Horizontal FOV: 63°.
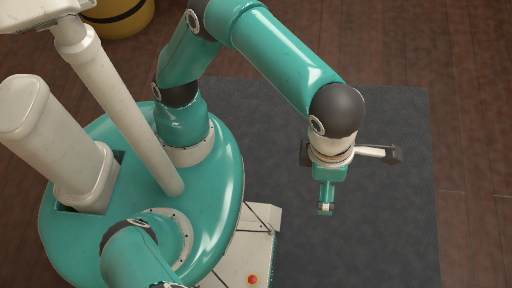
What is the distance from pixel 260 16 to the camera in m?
0.584

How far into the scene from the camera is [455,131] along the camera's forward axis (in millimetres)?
2052

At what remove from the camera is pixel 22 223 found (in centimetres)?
202.7

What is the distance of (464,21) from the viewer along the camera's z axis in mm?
2383

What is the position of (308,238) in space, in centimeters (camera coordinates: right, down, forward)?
(23.2, 41.8, 184.3)

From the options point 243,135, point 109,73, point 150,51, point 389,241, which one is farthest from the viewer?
point 150,51

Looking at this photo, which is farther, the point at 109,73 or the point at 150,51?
the point at 150,51

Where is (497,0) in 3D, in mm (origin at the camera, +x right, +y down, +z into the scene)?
(1412, -839, 2437)

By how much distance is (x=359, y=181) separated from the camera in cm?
195.1

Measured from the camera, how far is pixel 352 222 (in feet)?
6.102

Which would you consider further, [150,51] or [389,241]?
[150,51]

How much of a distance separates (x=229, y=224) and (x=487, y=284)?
1287 millimetres

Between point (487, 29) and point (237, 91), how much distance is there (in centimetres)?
144.7

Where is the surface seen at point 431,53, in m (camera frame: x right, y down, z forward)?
(0.966, -0.498, 2.295)

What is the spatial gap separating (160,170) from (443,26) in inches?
82.00

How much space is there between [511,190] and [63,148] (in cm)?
186.8

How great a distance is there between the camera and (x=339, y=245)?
1.816m

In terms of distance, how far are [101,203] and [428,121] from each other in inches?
64.28

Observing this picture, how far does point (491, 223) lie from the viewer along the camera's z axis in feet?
5.973

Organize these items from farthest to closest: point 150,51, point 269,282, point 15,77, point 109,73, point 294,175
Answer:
1. point 150,51
2. point 294,175
3. point 269,282
4. point 15,77
5. point 109,73

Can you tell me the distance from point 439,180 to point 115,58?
1.908m

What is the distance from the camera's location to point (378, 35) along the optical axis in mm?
2392

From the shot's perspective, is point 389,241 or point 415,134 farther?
point 415,134
